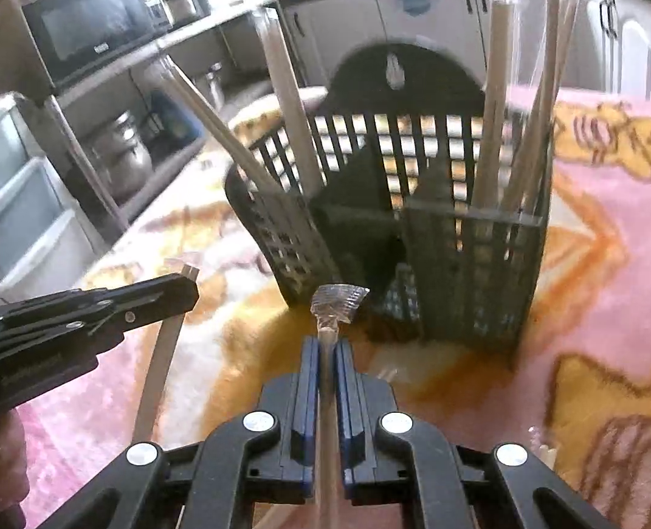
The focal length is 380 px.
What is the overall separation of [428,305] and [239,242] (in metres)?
0.219

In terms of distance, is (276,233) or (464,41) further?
(464,41)

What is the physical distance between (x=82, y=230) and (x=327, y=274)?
865 millimetres

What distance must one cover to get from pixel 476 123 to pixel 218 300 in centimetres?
24.3

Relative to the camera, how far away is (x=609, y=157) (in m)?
0.294

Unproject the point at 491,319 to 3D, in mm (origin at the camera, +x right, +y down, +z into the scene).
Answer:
(89, 30, 185)

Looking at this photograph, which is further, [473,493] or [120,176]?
[120,176]

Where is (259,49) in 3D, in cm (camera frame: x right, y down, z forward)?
(-32.5, -105.1, 159.3)

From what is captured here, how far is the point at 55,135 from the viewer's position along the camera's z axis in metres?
0.703

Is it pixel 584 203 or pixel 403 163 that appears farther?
pixel 584 203

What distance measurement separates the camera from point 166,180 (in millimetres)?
1011

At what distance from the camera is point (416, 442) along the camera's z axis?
0.071 meters

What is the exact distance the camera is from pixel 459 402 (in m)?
0.192

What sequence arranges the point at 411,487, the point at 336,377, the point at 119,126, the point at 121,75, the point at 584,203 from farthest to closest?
the point at 121,75, the point at 119,126, the point at 584,203, the point at 336,377, the point at 411,487

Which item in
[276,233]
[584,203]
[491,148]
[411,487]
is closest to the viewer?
[411,487]

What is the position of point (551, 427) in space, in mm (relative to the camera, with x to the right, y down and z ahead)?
(123, 89, 161)

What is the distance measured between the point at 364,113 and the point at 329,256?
0.298 feet

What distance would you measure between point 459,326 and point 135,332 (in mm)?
280

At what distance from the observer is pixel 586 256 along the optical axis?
0.750 ft

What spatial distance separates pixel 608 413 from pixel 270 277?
0.271 m

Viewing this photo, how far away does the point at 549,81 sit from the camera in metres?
0.133

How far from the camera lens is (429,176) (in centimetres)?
18.3

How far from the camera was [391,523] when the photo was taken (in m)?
0.155
